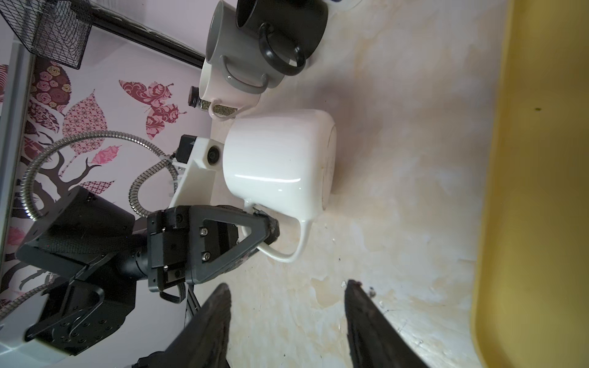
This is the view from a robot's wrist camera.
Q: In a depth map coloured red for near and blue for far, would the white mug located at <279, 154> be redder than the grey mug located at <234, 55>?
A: yes
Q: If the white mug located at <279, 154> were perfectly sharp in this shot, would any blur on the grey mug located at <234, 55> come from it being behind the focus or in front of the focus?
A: behind the focus
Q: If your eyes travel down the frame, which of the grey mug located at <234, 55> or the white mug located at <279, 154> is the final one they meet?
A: the white mug
